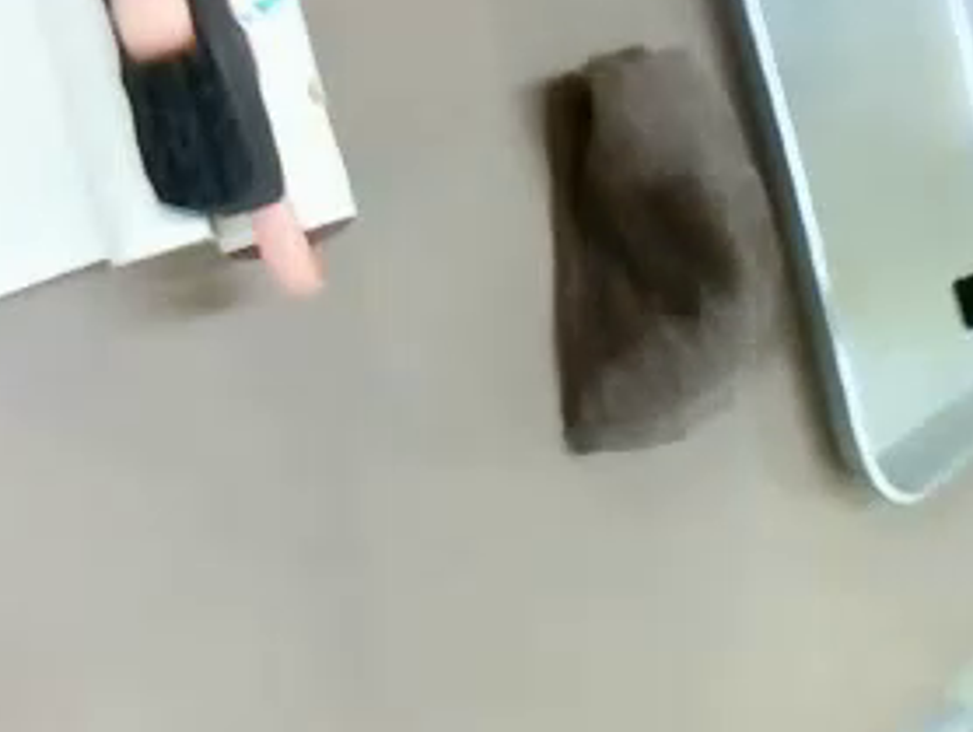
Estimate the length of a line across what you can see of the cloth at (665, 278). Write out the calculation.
Physical size ~ 15.7 cm
Endpoints: (657, 53), (672, 438)
Size in the image = sqrt((672 - 657)**2 + (438 - 53)**2) = 385 px
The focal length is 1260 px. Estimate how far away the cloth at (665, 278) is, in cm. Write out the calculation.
Depth = focal length * physical size / size in the image = 1260 * 15.7 / 385 = 51.4 cm
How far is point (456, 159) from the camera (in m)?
0.482
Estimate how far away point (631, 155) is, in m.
0.491
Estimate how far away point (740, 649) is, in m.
0.606
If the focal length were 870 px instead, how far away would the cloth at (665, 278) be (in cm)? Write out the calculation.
Depth = focal length * physical size / size in the image = 870 * 15.7 / 385 = 35.5 cm
